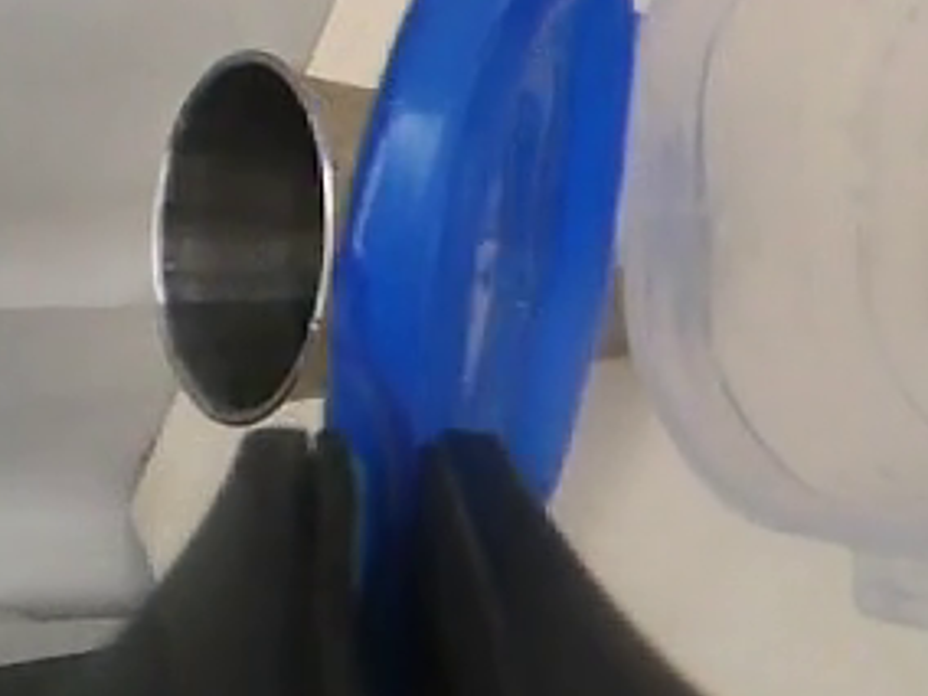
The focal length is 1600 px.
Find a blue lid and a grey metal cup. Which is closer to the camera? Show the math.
Blue lid: pixel (446, 197), depth ≈ 12.1 cm
Grey metal cup: pixel (249, 214), depth ≈ 42.7 cm
Compare the depths: 12.1 < 42.7
Closer: blue lid
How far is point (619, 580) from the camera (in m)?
0.45
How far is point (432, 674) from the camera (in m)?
0.09
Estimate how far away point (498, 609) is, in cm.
8.8
